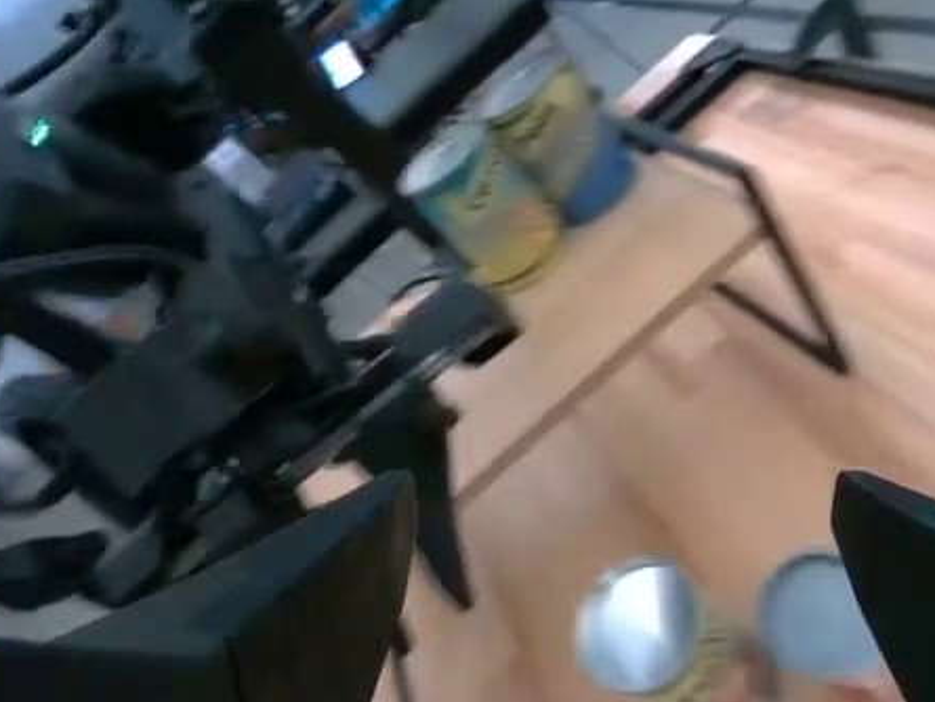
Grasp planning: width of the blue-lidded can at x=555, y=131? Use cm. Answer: 6.0 centimetres
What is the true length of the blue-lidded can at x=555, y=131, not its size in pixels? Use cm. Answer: 10.7 centimetres
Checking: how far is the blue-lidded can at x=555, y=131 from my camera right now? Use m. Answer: 0.431 metres
